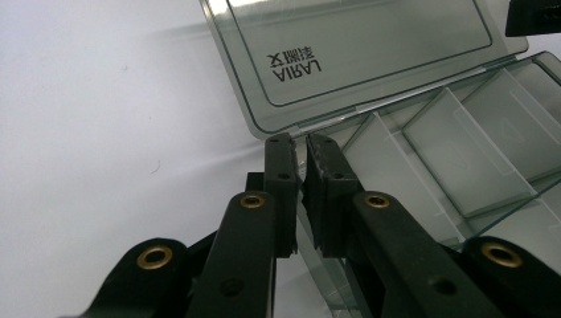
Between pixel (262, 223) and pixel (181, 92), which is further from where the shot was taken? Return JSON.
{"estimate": "pixel (181, 92)"}
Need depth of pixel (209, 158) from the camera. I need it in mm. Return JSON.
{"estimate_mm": 147}
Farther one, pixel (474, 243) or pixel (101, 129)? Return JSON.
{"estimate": "pixel (101, 129)"}
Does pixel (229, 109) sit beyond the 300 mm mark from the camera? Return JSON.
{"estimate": false}
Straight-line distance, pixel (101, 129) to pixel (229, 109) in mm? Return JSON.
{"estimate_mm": 66}
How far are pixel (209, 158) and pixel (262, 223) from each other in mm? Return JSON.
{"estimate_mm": 88}
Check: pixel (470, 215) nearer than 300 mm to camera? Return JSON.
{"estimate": true}
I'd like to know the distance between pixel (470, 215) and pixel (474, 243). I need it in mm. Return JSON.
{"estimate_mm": 111}
